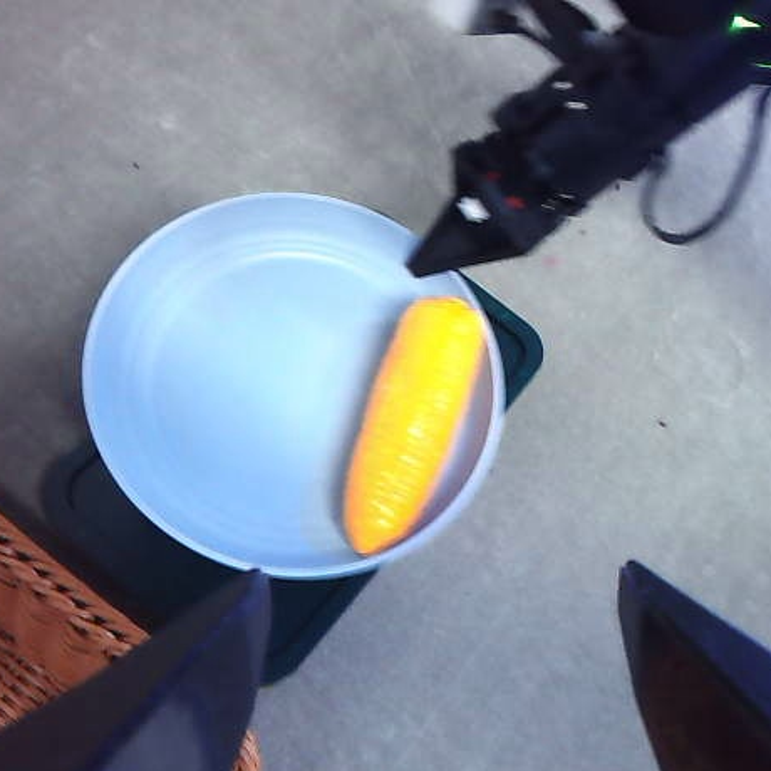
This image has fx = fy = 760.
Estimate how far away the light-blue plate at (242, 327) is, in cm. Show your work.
Actual size ≈ 21.4 cm
Edge pixels: (293, 195), (293, 577)
Size in the image = 577 − 195 = 382 px
Depth = focal length × actual size / size in the image = 760 × 21.4 / 382 = 42.6 cm
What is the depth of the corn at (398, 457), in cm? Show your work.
Actual size ≈ 15.0 cm
Edge pixels: (364, 554), (455, 298)
Size in the image = √((455 − 364)² + (554 − 298)²) = 272 px
Depth = focal length × actual size / size in the image = 760 × 15.0 / 272 = 41.9 cm
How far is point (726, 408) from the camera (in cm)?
51.0
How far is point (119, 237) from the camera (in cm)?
47.4
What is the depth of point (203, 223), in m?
0.423
